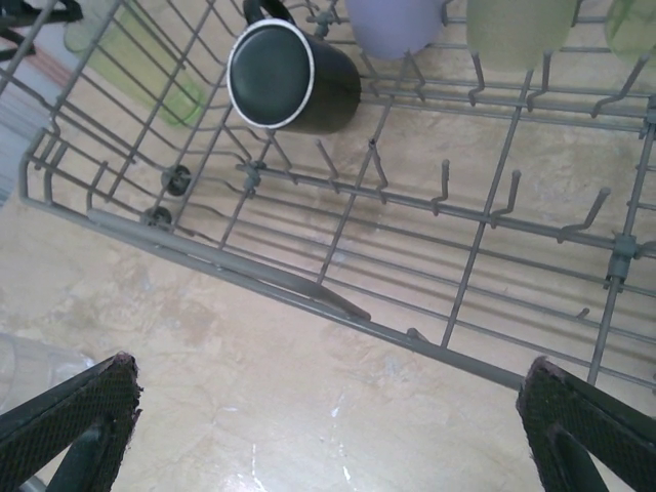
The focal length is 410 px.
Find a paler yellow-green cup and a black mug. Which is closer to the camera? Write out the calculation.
Paler yellow-green cup: at (139, 53), depth ≈ 39.0 cm
Black mug: at (292, 82), depth ≈ 30.2 cm
Comparison: 30.2 < 39.0
Answer: black mug
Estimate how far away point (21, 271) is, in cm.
52.5
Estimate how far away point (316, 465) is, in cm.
31.4
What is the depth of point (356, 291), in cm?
35.3
